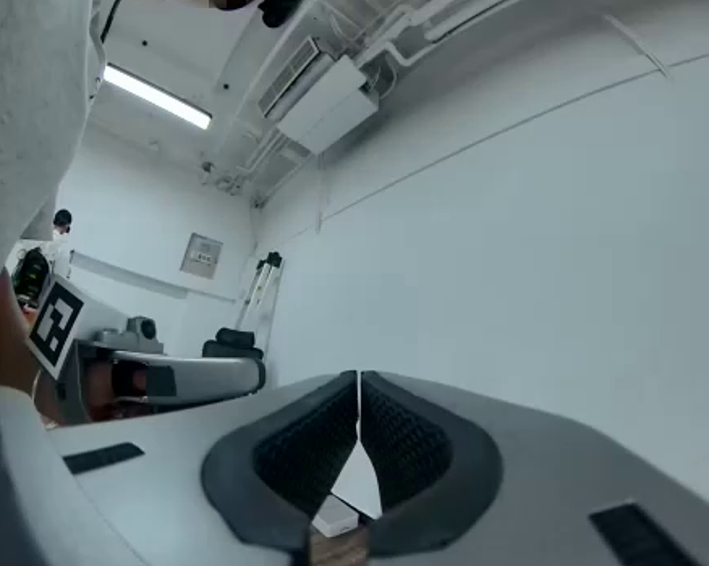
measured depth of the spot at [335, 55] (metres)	1.40
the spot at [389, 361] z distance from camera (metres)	1.27
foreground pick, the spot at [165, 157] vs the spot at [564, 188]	spot at [564, 188]
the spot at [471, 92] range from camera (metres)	1.20
